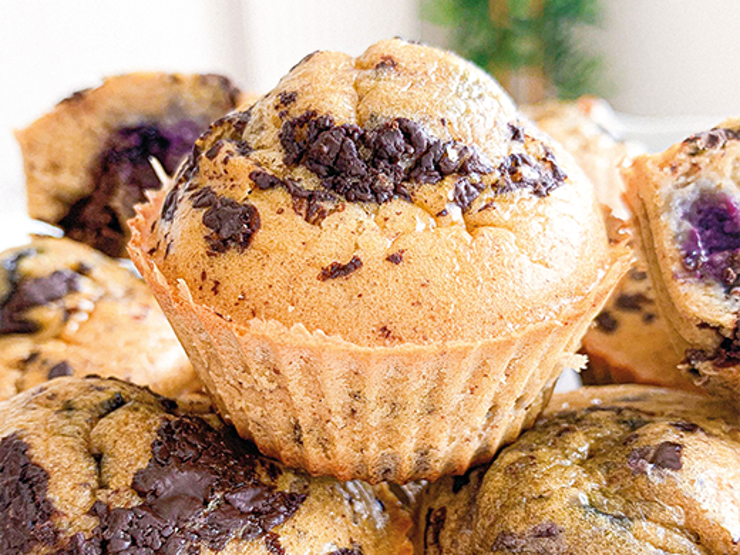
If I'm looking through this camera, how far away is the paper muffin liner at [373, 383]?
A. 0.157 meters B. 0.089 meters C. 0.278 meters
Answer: A
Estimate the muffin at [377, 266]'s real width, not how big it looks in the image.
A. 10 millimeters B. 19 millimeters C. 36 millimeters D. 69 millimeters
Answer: D
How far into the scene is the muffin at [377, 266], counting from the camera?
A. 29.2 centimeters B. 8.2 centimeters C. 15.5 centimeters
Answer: C
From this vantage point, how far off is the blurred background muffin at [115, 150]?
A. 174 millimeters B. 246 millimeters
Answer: B
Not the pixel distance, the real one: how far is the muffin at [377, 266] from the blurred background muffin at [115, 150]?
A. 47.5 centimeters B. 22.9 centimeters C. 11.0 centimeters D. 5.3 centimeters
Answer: C
